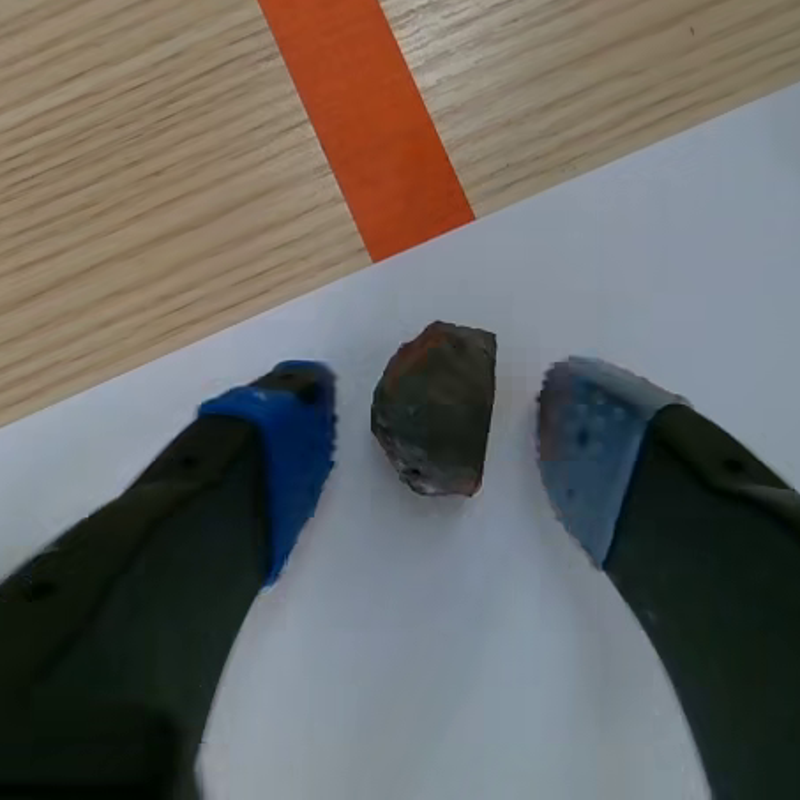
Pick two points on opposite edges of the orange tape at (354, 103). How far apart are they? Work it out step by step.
Actual size ≈ 2.0 cm
Opposite edges: (306, 109), (406, 65)
Size in pixels = sqrt((406 - 306)^2 + (109 - 65)^2) = 109 px
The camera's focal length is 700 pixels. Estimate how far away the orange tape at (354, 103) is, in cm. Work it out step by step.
Distance from the camera = focal length * actual size / size in pixels = 700 * 2.0 / 109 = 12.8 cm
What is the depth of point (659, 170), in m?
0.124
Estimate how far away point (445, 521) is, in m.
0.121
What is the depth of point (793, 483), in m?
0.123
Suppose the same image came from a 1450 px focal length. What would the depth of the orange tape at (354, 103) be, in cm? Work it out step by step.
Distance from the camera = focal length * actual size / size in pixels = 1450 * 2.0 / 109 = 26.6 cm
